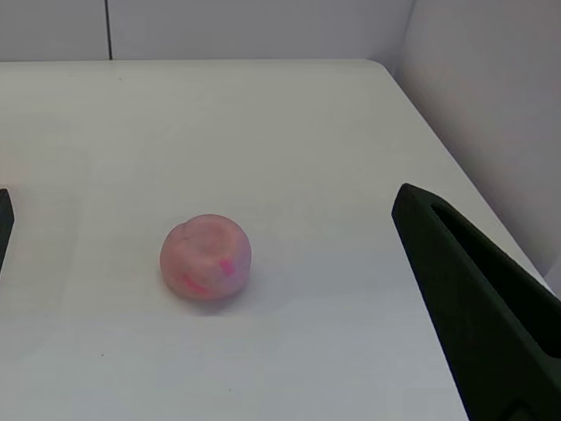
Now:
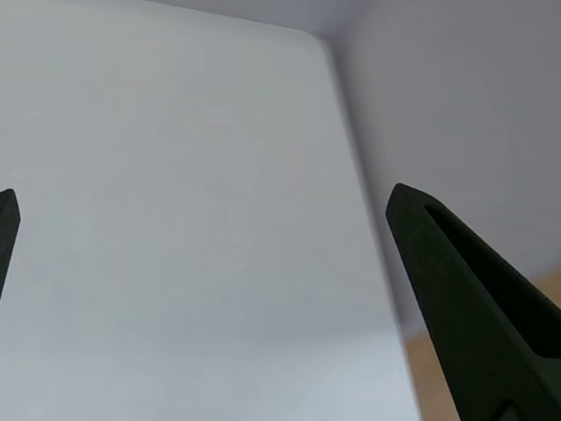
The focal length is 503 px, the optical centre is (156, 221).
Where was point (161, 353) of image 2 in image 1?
[264, 309]
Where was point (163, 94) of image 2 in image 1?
[232, 116]
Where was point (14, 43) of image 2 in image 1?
[93, 100]
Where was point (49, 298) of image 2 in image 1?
[137, 270]
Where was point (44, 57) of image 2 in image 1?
[120, 105]
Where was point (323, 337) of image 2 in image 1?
hidden
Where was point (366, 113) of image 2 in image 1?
[444, 102]
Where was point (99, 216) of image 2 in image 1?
[182, 205]
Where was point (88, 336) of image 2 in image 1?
[182, 299]
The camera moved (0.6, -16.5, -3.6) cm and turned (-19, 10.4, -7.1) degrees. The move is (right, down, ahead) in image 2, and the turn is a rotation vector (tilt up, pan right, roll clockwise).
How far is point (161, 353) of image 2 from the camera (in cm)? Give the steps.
Match in image 1: (264, 309)
Lens distortion: small
Without the rotation = (264, 309) rotated by (19, -10.4, 7.1) degrees = (169, 147)
Parallax in y = 147 - 353 = -206 px
Pixels from centre = 147 - 221 = -74 px
Depth = (focal length · move down - pixels from centre · move ahead) / parallax = (503 · (-16.5) - (-74) · (-3.6)) / (-206) = (-8299.5 - 266.4) / (-206) = -8565.9 / (-206) = 41.6 cm
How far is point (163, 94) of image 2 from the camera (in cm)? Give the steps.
Match in image 1: (232, 116)
Lens distortion: small
Without the rotation = (232, 116) rotated by (19, -10.4, 7.1) degrees = (169, -69)
Parallax in y = -69 - 94 = -163 px
Pixels from centre = -69 - 221 = -290 px
Depth = (focal length · move down - pixels from centre · move ahead) / parallax = (503 · (-16.5) - (-290) · (-3.6)) / (-163) = (-8299.5 - 1044) / (-163) = -9343.5 / (-163) = 57.3 cm
